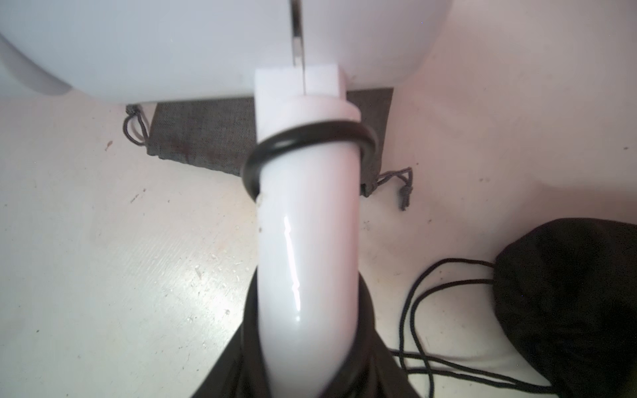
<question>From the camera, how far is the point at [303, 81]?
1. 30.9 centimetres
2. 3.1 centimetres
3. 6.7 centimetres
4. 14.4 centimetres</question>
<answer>3</answer>
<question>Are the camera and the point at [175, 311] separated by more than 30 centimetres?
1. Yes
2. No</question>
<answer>2</answer>
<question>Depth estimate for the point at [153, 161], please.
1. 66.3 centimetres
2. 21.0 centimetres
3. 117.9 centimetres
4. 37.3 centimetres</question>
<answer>2</answer>
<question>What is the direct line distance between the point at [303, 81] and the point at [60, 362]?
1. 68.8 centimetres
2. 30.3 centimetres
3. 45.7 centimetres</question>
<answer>2</answer>
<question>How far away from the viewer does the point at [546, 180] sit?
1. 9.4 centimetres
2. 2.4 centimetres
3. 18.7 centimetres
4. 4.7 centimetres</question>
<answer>3</answer>
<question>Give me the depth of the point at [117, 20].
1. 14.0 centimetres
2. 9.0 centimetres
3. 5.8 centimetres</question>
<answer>3</answer>
